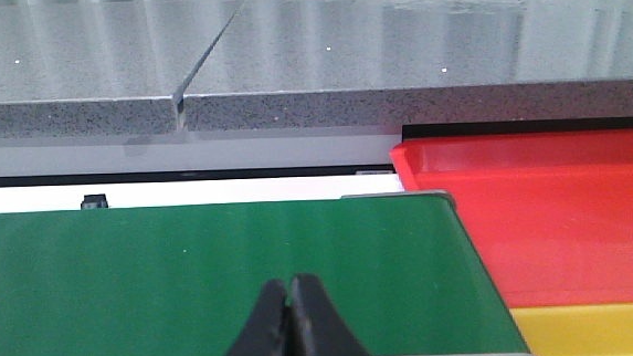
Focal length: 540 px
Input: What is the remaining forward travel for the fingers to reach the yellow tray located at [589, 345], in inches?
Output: In the gripper's forward direction, the gap from the tips to the yellow tray located at [589, 345] measures 7.0 in.
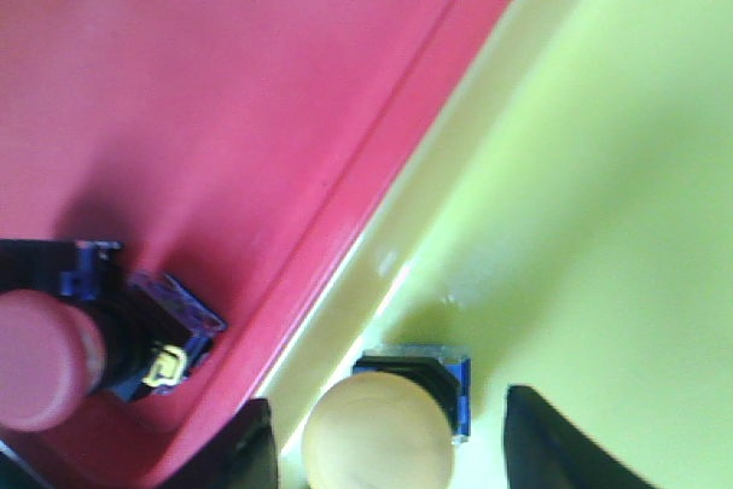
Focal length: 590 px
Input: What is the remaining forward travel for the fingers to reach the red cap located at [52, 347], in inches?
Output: In the gripper's forward direction, the gap from the tips to the red cap located at [52, 347] measures 1.7 in.
